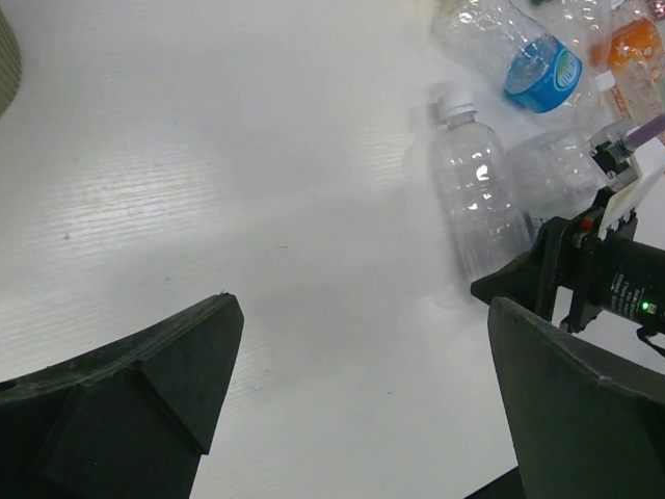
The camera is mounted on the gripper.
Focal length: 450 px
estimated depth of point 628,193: 0.287m.
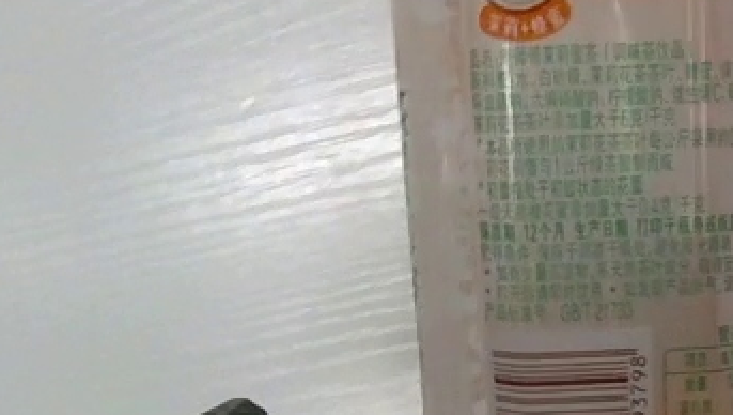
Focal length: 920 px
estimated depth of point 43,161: 0.221m.
